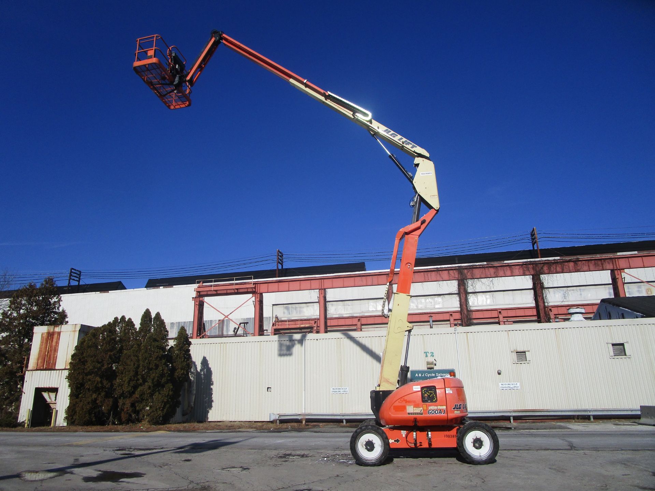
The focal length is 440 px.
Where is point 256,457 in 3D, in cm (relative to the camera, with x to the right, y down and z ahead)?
(-178, 530, 1091)

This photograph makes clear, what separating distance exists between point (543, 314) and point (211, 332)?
3242 centimetres

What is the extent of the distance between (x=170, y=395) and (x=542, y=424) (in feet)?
56.1

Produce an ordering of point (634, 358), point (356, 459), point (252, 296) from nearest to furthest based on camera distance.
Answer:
1. point (356, 459)
2. point (634, 358)
3. point (252, 296)

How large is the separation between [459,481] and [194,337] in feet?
94.1

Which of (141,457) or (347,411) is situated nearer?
(141,457)

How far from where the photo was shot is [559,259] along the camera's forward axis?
3247 centimetres

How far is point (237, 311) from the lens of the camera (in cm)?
4694

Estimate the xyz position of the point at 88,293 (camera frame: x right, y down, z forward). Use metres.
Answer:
(-27.95, 5.65, 51.12)

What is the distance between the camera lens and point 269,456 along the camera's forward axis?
11.1m

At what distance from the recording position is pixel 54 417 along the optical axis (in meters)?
22.8

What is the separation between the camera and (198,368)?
947 inches

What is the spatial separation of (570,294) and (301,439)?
30814 mm

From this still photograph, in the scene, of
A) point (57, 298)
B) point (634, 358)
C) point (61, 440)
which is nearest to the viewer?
point (61, 440)

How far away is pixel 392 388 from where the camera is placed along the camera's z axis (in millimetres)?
10727

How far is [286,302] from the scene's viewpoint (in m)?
44.8

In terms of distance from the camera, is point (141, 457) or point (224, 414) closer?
point (141, 457)

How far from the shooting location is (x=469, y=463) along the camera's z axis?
9273mm

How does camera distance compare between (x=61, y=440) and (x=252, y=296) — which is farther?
(x=252, y=296)

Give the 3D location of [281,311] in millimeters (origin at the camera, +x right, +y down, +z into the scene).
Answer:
(-4681, 6699, 44594)

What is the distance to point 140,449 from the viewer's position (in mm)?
12516

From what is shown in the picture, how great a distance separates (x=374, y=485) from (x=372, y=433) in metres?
1.76

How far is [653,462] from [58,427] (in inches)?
958
